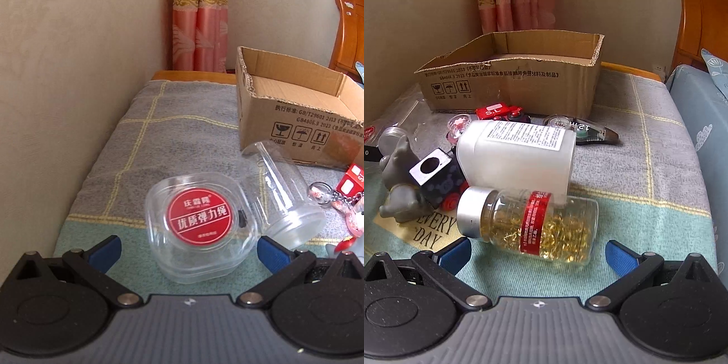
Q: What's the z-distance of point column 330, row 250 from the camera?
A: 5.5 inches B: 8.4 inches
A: A
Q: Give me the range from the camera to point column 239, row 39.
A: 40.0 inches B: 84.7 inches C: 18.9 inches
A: A
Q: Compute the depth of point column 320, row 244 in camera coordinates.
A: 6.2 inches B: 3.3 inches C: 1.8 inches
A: A
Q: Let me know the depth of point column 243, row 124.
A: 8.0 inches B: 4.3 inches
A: A
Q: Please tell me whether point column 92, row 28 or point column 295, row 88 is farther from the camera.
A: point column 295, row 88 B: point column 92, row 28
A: A
